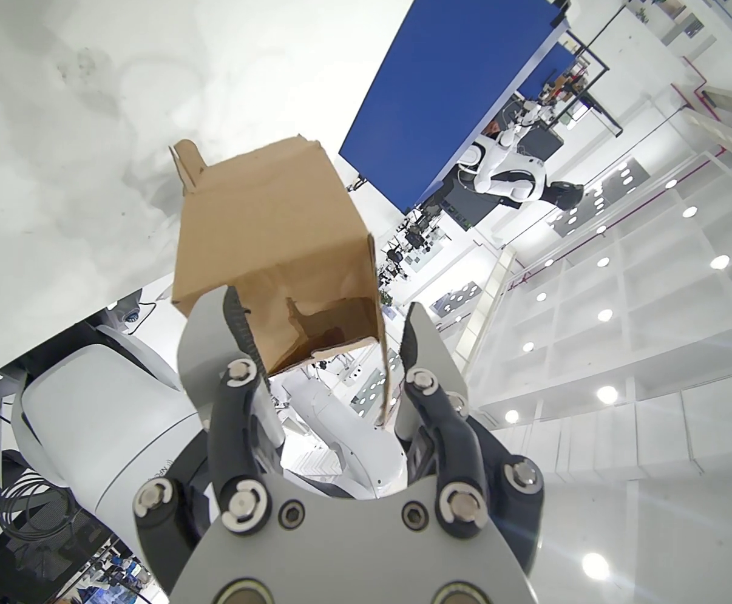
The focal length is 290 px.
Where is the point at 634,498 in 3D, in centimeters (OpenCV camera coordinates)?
(388.8, 281.2, 387.6)

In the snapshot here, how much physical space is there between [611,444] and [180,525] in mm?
6136

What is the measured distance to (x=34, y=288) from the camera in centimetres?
24.2

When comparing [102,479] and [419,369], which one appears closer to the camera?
[419,369]

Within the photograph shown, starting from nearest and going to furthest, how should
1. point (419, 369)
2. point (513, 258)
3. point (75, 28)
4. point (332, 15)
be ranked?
1. point (419, 369)
2. point (75, 28)
3. point (332, 15)
4. point (513, 258)

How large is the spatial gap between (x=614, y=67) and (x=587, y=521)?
8.029 meters

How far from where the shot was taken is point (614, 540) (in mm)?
3742

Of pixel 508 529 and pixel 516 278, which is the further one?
pixel 516 278

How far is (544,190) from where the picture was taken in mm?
2095

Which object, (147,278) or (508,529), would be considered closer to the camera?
(508,529)

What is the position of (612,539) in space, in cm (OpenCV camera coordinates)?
(352.0, 337.1, 376.1)

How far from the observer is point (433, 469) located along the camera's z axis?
0.077m

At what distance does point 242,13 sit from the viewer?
225 mm

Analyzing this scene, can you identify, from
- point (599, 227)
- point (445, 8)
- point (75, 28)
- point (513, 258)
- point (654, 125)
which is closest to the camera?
point (75, 28)

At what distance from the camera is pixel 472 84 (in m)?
0.729

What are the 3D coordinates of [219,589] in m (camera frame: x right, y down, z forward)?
(-0.026, 0.051, 0.045)

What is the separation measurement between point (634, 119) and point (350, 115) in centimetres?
833.7

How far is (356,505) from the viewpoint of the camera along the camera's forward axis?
0.060m

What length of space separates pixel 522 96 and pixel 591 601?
613.2 centimetres

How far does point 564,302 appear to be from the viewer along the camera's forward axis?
22.552 feet

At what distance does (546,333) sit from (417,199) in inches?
282.33

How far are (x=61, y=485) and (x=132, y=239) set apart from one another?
41.8cm

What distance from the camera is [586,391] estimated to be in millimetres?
5267
